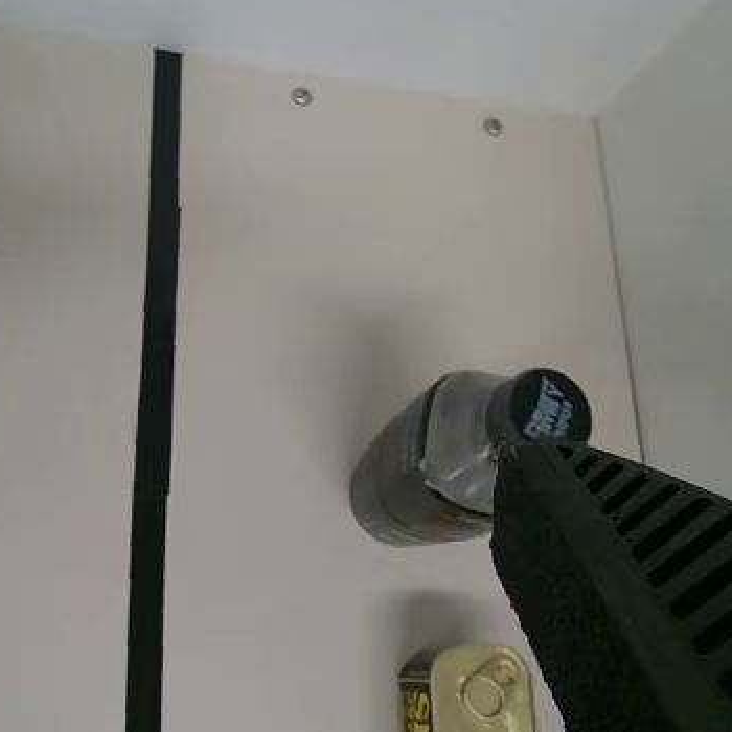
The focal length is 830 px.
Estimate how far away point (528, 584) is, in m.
0.104
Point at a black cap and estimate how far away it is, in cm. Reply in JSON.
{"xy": [544, 406], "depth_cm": 32.8}
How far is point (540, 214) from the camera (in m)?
0.564
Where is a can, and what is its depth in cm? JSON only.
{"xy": [469, 730], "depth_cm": 40.3}
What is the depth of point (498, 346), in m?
0.525
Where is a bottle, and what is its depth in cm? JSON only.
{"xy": [423, 484], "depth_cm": 36.7}
